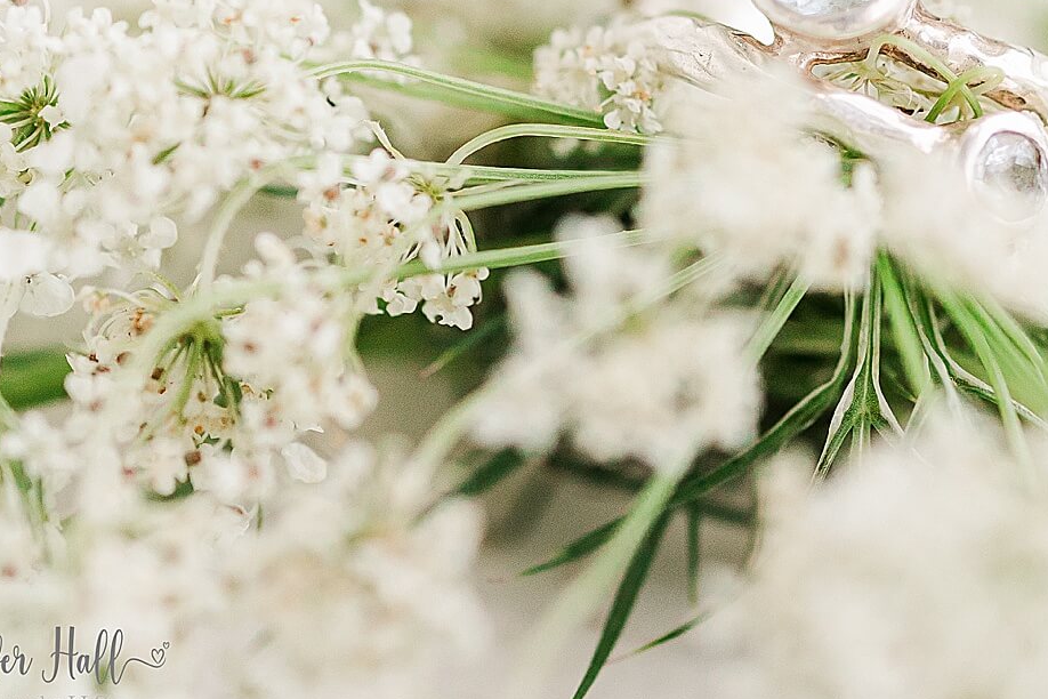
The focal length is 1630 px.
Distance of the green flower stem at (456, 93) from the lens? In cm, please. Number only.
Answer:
6.1
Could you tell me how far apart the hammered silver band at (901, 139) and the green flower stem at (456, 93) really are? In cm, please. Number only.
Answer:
1.6
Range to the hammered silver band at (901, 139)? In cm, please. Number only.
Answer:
5.6
